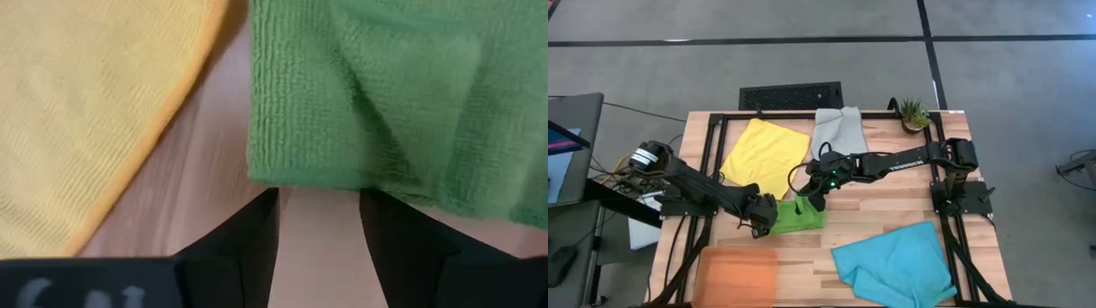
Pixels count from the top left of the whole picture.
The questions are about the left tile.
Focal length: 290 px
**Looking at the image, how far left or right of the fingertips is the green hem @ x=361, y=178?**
0.015 meters right

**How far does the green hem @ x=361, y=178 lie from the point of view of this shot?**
about 0.103 meters

